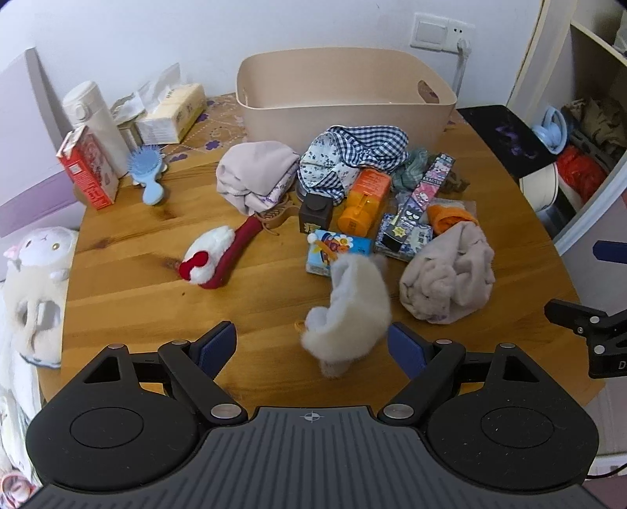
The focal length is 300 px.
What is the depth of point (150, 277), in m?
0.334
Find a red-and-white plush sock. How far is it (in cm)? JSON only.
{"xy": [220, 255], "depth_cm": 29.9}
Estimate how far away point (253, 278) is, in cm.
32.8
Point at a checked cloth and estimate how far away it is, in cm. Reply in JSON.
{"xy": [353, 157], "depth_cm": 30.4}
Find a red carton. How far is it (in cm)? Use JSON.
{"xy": [88, 172], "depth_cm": 33.9}
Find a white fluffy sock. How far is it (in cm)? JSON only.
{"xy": [353, 309], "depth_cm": 24.0}
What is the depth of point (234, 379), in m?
0.277
